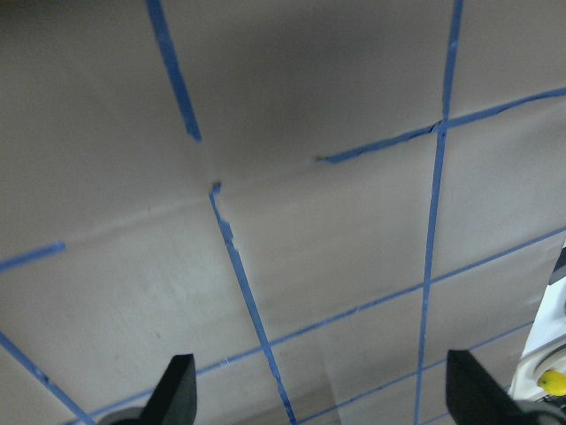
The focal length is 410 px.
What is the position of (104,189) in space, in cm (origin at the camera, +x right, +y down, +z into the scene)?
(-14.5, -1.7, 32.6)

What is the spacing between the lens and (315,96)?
351mm

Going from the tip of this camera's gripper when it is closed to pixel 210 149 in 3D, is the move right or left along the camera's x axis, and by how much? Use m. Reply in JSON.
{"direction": "left", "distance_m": 0.075}

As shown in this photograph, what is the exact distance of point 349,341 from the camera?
0.521 metres

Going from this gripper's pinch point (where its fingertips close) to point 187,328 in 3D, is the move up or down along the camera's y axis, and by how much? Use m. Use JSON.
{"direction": "down", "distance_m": 0.061}

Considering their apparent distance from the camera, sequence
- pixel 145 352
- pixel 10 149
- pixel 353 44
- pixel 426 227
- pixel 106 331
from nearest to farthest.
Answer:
pixel 10 149 → pixel 353 44 → pixel 106 331 → pixel 145 352 → pixel 426 227

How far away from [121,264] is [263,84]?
199 mm

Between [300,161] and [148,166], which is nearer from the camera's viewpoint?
[148,166]

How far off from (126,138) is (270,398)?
0.373 metres

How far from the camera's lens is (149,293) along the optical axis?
38.5cm

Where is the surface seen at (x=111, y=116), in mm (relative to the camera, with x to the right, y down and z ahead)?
(-130, -71, 303)

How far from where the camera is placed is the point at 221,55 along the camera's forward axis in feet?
1.015

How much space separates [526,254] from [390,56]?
0.371m

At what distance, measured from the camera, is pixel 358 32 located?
13.25 inches

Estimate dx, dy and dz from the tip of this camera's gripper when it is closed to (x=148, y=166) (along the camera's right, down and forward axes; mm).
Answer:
(-123, -95, 169)

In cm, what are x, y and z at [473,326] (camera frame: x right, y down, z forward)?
(27.5, 16.8, 60.2)

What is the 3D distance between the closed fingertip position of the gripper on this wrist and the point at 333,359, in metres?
0.394

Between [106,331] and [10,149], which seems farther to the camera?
[106,331]

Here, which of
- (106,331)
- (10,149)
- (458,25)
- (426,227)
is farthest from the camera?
(426,227)

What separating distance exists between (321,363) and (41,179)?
38.3 centimetres

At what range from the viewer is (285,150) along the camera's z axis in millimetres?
365

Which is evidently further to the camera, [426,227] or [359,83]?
[426,227]

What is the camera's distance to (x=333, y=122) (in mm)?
368

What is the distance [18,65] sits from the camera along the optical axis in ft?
0.882

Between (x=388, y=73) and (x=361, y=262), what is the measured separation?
0.675 ft

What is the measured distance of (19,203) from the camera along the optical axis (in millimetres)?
309

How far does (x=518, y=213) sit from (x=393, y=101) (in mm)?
259
